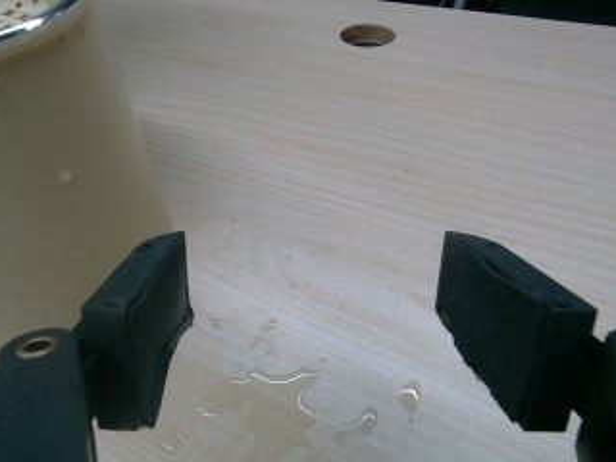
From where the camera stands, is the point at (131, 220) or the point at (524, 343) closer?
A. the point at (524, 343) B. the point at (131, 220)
A. the point at (524, 343)
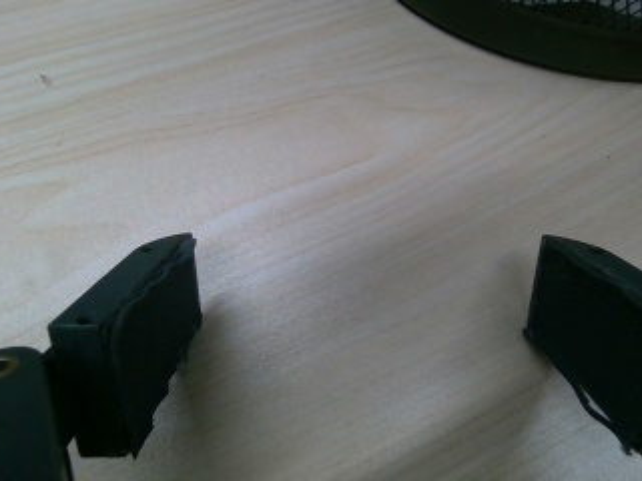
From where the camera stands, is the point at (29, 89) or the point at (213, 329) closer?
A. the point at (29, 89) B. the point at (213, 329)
B. the point at (213, 329)
